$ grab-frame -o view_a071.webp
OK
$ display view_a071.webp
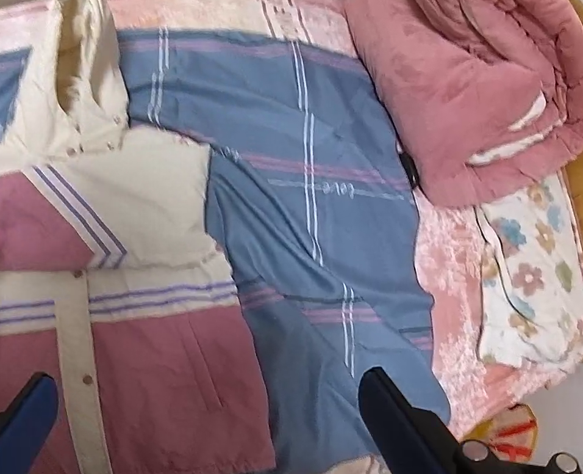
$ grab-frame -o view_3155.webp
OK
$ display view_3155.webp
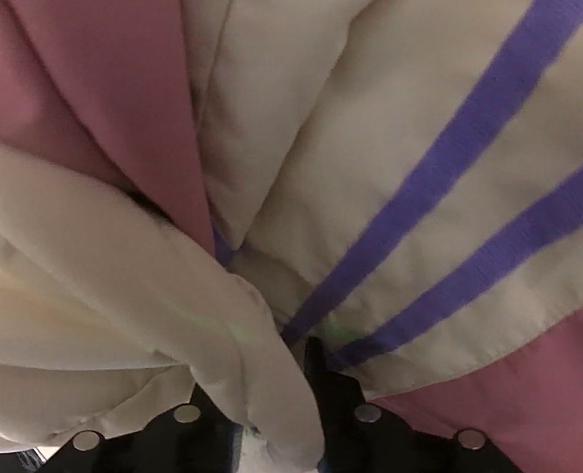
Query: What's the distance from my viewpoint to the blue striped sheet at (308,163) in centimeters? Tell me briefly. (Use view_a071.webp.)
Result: 71.8cm, roughly.
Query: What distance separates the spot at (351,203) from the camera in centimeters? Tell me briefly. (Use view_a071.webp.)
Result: Approximately 71.5cm.
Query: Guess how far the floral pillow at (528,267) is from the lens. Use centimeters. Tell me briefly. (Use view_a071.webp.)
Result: Roughly 75.4cm from the viewpoint.
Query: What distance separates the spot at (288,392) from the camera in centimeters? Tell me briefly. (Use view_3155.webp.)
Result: 8.1cm from the camera.
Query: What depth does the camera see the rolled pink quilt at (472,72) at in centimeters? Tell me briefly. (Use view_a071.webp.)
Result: 66.5cm from the camera.
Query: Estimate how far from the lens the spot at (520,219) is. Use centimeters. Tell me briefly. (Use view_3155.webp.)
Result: Approximately 6.4cm.
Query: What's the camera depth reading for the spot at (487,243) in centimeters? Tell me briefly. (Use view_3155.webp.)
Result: Looks like 7.0cm.
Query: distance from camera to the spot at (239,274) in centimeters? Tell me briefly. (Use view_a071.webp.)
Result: About 58.9cm from the camera.
